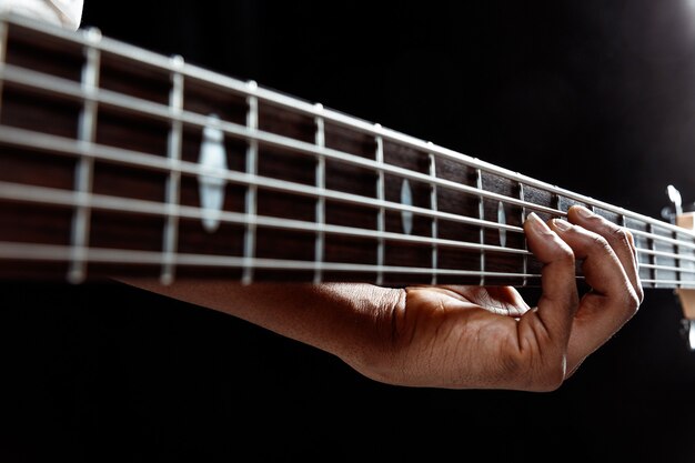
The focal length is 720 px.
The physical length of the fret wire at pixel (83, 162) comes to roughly 6.2 centimetres.
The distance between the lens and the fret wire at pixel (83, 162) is 17.6 centimetres.
